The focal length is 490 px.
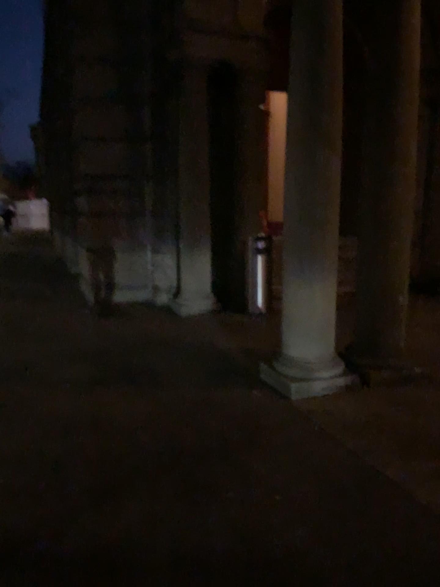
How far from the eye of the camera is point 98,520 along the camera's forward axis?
89.1 inches

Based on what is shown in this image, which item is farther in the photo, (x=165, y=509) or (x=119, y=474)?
(x=119, y=474)

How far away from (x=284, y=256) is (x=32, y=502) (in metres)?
2.32

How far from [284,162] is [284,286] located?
3.01 feet

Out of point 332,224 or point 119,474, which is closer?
point 119,474

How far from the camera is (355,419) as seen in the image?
127 inches

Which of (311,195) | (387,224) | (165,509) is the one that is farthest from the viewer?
(387,224)

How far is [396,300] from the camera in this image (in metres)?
3.91

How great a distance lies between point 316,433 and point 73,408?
170 cm

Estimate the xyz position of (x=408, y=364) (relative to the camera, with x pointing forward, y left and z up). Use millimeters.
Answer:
(3982, -1530, -628)

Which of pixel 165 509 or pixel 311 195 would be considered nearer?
pixel 165 509

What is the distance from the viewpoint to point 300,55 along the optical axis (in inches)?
135

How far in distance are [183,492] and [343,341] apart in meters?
2.08

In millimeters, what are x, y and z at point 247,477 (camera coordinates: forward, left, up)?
(2592, -150, -1001)

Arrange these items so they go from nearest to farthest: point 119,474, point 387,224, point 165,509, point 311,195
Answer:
point 165,509 → point 119,474 → point 311,195 → point 387,224

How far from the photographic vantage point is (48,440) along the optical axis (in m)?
3.02

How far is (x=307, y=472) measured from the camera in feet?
8.59

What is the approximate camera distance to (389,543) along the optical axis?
2.07m

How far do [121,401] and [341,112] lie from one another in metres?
2.67

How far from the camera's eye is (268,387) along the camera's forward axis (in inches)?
151

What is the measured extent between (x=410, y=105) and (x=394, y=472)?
262 cm

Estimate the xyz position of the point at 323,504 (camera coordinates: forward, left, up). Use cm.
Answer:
(234, -49, -103)

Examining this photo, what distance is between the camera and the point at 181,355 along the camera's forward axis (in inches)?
183
